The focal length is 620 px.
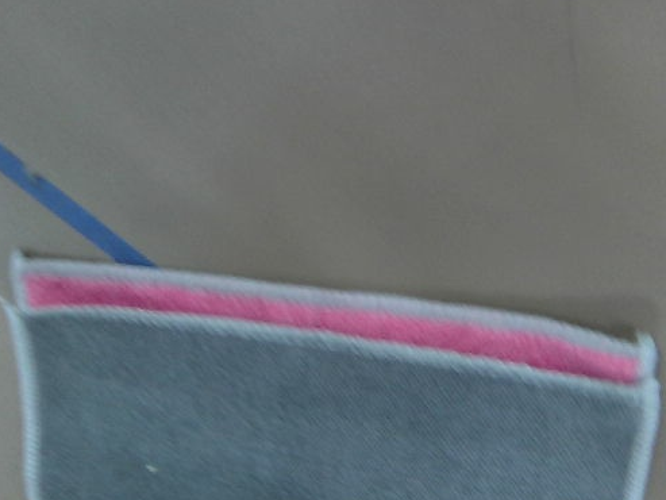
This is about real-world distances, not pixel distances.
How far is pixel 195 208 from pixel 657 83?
0.155 meters

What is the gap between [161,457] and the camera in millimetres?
259

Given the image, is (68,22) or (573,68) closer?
(573,68)

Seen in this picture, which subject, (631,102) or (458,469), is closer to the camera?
(631,102)

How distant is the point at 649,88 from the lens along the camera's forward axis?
0.178 metres

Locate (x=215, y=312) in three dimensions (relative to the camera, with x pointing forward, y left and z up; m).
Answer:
(0.235, 0.044, -0.023)

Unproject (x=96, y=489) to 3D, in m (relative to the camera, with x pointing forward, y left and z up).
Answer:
(0.274, 0.101, -0.102)

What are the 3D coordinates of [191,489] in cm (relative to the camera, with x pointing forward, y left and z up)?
(26.0, 5.8, -9.8)

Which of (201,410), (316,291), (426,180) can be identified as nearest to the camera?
(426,180)

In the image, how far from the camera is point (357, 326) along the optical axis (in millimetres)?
225

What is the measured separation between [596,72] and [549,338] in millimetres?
88

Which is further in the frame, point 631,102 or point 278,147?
point 278,147

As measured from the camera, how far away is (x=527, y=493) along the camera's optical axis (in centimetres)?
22.8

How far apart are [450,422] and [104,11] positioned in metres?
0.184

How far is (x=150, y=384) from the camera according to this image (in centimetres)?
24.9

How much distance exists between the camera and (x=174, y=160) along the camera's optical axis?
0.720ft

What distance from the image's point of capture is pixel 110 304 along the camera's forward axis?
24.4 centimetres

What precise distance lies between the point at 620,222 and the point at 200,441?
0.176 metres

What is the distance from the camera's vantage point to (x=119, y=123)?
8.65 inches

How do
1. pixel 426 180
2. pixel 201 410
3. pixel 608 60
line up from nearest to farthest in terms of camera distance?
pixel 608 60 < pixel 426 180 < pixel 201 410

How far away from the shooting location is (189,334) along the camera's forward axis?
0.782 feet

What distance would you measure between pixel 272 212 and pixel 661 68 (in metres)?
0.130

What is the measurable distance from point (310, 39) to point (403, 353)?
0.363 feet
